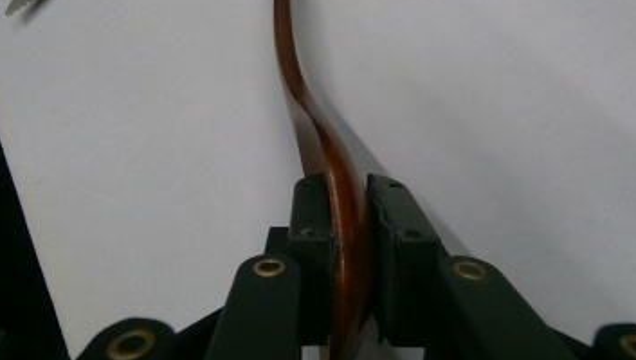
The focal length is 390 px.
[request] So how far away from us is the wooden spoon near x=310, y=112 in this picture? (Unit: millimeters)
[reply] 99 millimeters
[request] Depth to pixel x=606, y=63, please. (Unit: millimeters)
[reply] 121 millimeters
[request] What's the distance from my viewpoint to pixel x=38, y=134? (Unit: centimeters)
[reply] 14.5 centimeters
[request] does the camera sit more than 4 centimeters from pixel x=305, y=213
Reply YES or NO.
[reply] YES
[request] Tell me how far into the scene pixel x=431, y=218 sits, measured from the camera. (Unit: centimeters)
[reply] 11.1 centimeters
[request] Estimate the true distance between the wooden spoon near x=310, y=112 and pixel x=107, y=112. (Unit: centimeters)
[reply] 8.9 centimeters
